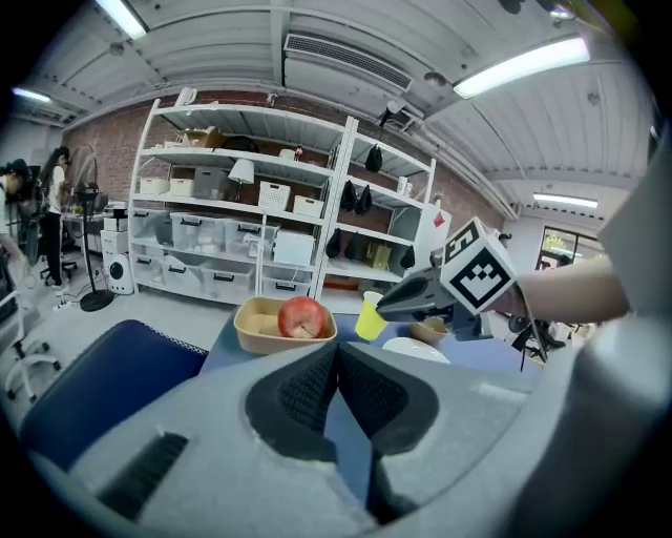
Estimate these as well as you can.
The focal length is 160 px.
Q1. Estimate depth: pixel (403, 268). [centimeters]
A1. I'd say 172.9 cm.

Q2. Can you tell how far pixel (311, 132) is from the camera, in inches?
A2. Approximately 49.5 in.

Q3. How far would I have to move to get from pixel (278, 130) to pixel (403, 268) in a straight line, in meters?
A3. Roughly 1.996 m.

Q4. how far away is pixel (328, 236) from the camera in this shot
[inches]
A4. Around 53.6 in.

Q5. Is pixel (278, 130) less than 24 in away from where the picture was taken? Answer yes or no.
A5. No.

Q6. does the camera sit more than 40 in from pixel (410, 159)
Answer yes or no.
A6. Yes.

